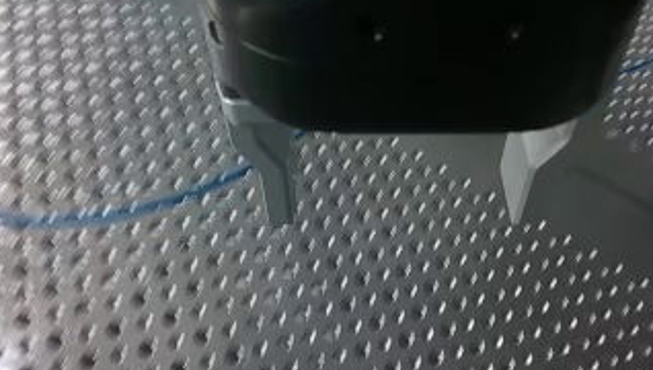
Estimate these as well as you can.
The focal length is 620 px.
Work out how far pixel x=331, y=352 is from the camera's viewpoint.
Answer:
approx. 35.1 centimeters
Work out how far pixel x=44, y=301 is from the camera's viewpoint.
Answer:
approx. 33.6 centimeters
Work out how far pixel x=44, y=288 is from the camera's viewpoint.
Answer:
approx. 33.9 centimeters
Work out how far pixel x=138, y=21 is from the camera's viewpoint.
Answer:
approx. 46.3 centimeters
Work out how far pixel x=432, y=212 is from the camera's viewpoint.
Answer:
approx. 42.1 centimeters
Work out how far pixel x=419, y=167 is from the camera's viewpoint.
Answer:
approx. 44.1 centimeters
